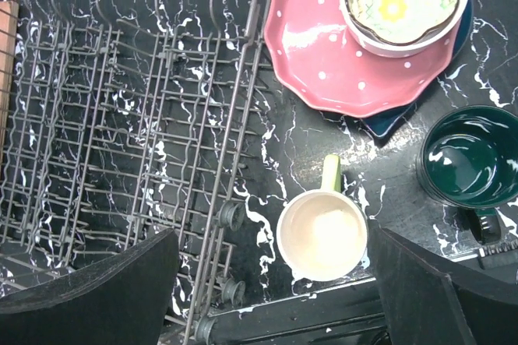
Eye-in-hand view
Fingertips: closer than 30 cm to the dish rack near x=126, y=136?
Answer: No
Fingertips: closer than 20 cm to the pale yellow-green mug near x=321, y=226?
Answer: Yes
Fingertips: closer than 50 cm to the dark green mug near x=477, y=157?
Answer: Yes
